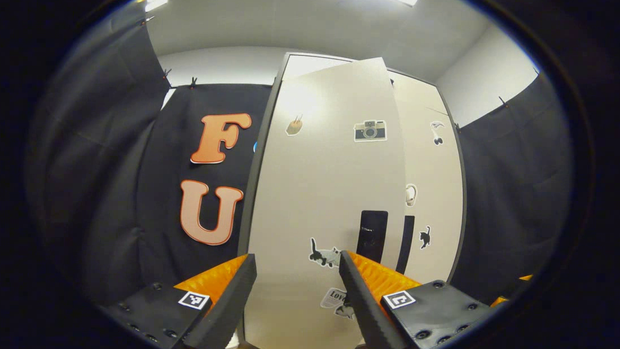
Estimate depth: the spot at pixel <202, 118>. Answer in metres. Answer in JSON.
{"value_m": 0.762}

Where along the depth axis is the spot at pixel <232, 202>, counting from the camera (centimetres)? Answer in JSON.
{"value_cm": 73.6}

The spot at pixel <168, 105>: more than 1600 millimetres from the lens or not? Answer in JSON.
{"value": false}

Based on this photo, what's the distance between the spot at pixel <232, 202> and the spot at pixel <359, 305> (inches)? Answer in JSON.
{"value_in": 29.8}

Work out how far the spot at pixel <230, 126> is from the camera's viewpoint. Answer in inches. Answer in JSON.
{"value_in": 31.6}

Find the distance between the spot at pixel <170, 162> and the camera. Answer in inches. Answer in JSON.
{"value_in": 26.1}

